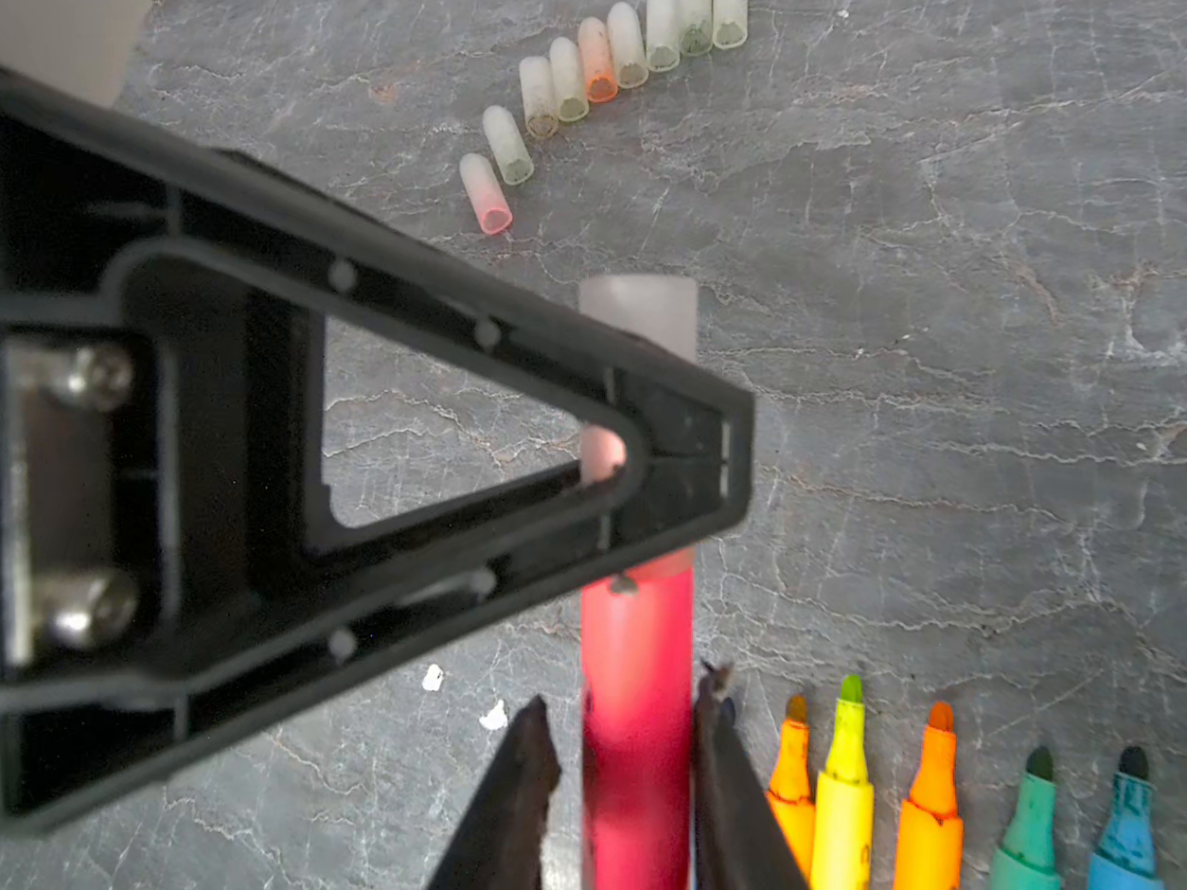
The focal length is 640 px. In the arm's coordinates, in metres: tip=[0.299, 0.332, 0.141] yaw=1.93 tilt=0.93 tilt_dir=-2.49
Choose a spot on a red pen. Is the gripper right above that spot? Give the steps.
Red pen: pixel (638, 718)
Spot straight below the gripper: (605, 744)
Offset right in the image ≈ 0.010 m
Offset up in the image ≈ 0.004 m
Image right, in the arm's axes = (cos(yaw), sin(yaw)) = (cos(1.93), sin(1.93)) = (-0.352, 0.936)
Image up, in the arm's axes = (-sin(yaw), cos(yaw)) = (-0.936, -0.352)
Move = offset right × image right + offset up × image up = 0.010 × (-0.352, 0.936) + 0.004 × (-0.936, -0.352) = (-0.007, 0.008) m
New position = tip + move = (0.299, 0.332) + (-0.007, 0.008) = (0.292, 0.340) m
Length of the move = √((-0.007)² + 0.008²) = 0.011 m
Lined up (within 0.02 m)? 0.011 < 0.02, so yes
